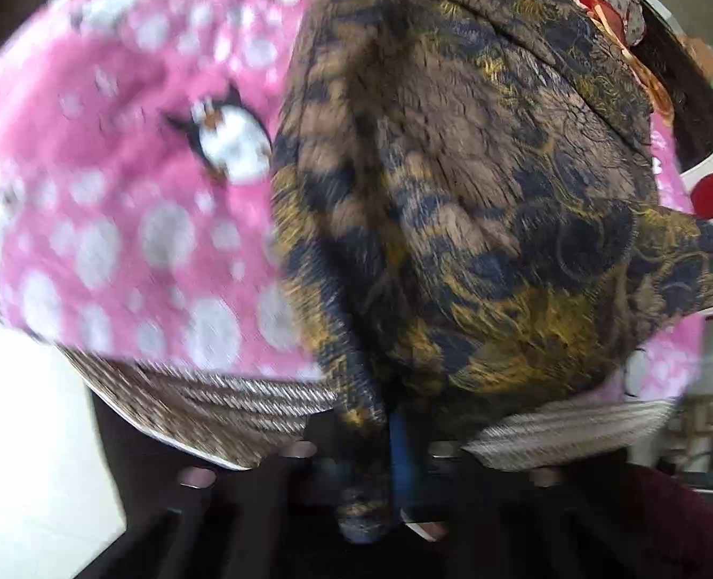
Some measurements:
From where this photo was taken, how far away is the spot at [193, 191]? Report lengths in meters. It's roughly 0.107 m from the lens.
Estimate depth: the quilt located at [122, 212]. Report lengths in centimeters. I'd say 9.5 cm.
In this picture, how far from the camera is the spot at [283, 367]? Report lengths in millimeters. Its depth is about 110 mm.
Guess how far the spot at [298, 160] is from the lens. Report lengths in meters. Close to 0.109 m.
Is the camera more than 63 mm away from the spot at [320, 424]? yes
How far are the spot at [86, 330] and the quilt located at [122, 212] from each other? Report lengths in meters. Approximately 0.044 m.
